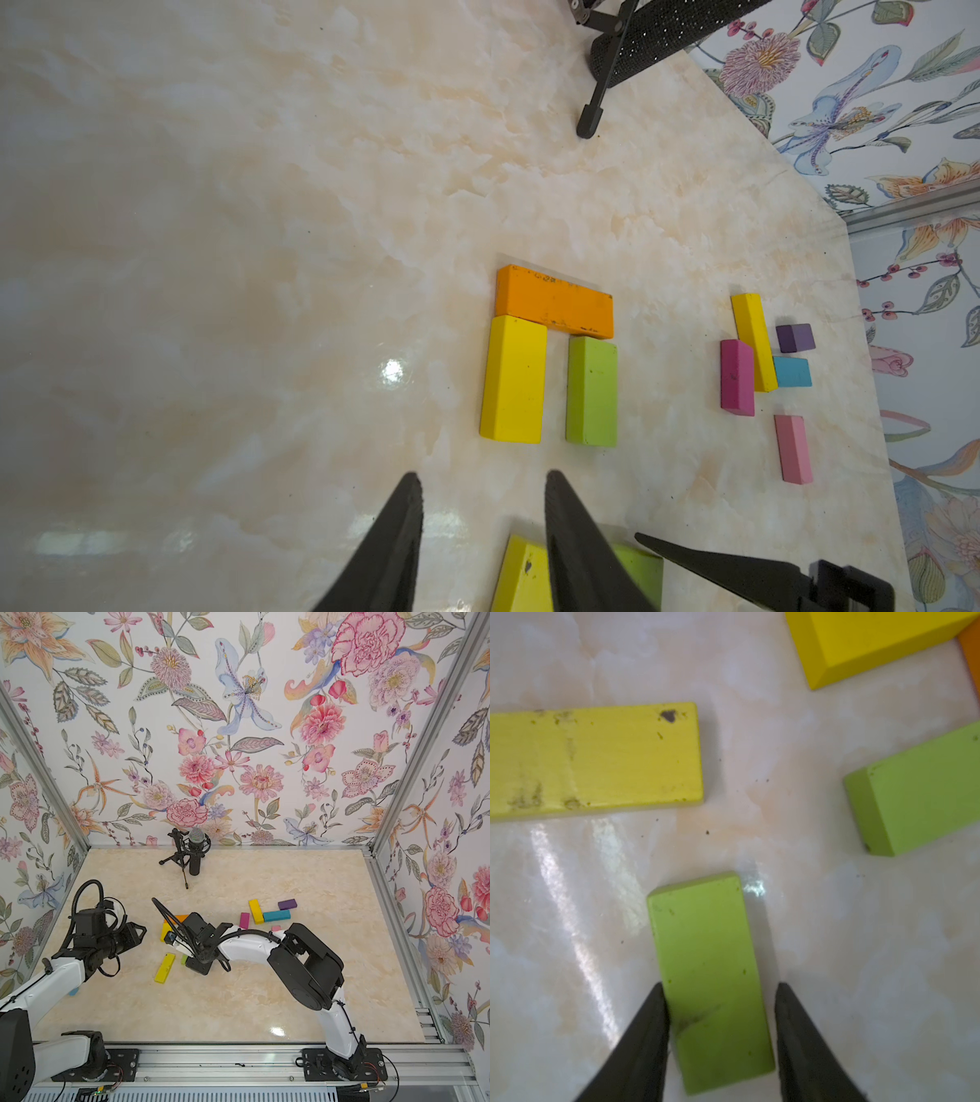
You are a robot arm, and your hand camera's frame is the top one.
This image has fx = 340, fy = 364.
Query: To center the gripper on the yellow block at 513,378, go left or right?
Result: right
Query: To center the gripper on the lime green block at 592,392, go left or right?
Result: right
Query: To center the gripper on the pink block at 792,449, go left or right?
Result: right
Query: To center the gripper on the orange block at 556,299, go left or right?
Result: right
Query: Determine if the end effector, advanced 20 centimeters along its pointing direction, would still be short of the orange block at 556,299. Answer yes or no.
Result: No.
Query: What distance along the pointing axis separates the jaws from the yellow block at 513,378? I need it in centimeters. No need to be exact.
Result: 8
